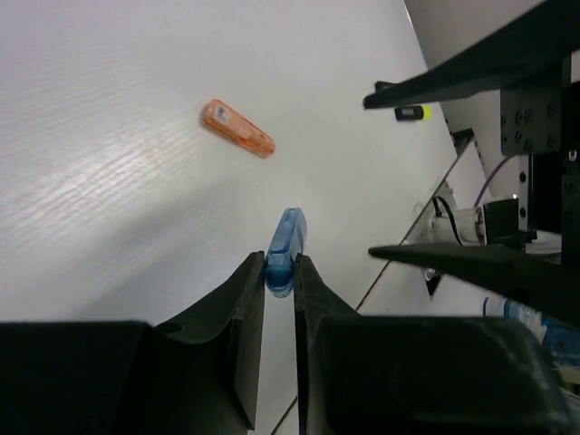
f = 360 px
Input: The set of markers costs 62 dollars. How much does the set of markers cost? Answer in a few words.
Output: 62 dollars
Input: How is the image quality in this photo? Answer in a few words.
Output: Somewhat soft and grainy
Input: What's the distance to the blue highlighter at (286, 237) from the camera position? Tell me briefly.
Output: Maybe 164 mm.
Input: From where the camera stands, is the point at (448, 86) or the point at (2, 298) closer? Answer in a sentence.
Output: The point at (448, 86) sits closer.
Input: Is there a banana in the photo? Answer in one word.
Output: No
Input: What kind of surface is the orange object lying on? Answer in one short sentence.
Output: It is lying on a smooth, white tabletop.
Input: the depth at the point at (164, 111)? Tell me briefly.
Output: Maybe 312 mm.
